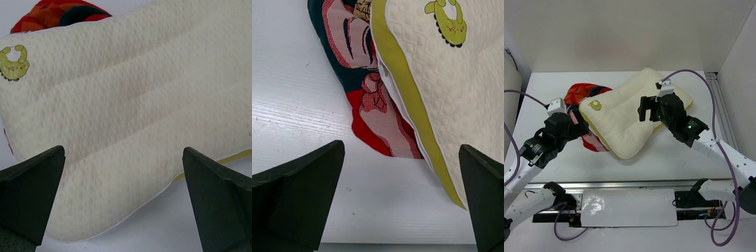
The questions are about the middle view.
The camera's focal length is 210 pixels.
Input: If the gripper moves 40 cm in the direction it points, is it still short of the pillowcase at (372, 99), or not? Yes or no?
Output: No.
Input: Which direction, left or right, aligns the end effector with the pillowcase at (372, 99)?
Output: left
